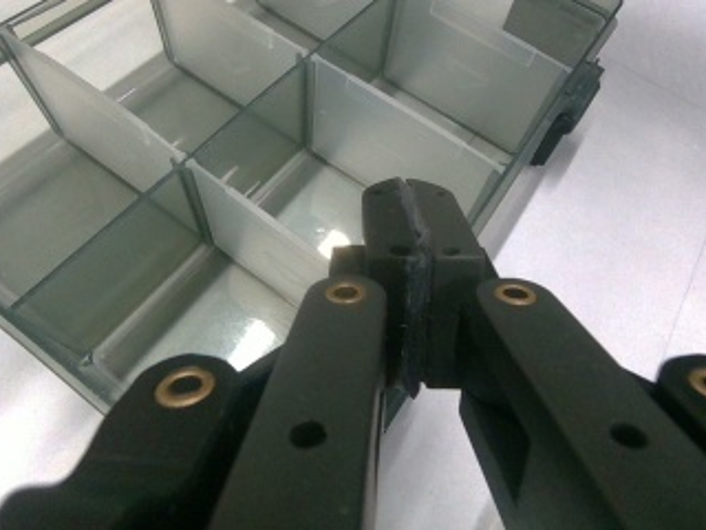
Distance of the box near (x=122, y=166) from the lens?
roughly 14.7 centimetres

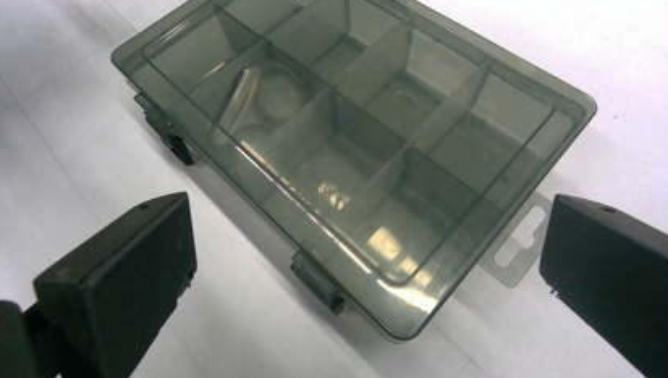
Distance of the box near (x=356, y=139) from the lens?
roughly 19.4 centimetres

